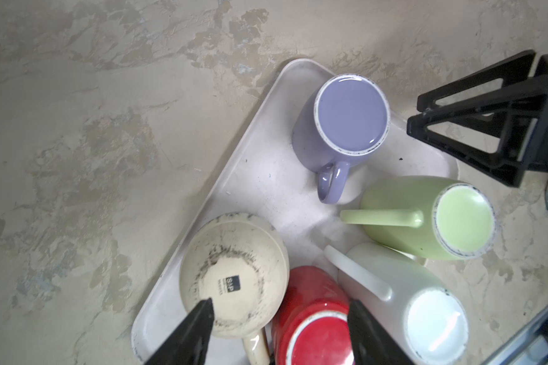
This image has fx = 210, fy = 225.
The purple mug located at (341,125) is the goal: which vertical direction on screen gets the green mug located at (429,217) there?
Answer:
Up
With the red mug located at (310,330) as reference, answer right or left: where is the white mug located at (406,297) in the image?
Answer:
Right
Taking the red mug located at (310,330) as the fixed target, in which direction, right or left, must the green mug located at (429,217) travel within the frame?
Answer:
Left
How should the gripper move sideways to get away from the purple mug located at (341,125): to the left or to the right?
Answer:
Left
If we drive the gripper forward 5.5 cm, do the fingertips stop short of the point where they'd be even with the green mug located at (429,217)? Write 1 for yes and 0 for no.
Answer:
1
From the green mug located at (429,217), which vertical direction in the image leads to the red mug located at (310,330)? Say up or down.
Answer:
Down
On screen, must the white mug located at (406,297) move down or up to reach the purple mug located at (341,125)?
Answer:
Up
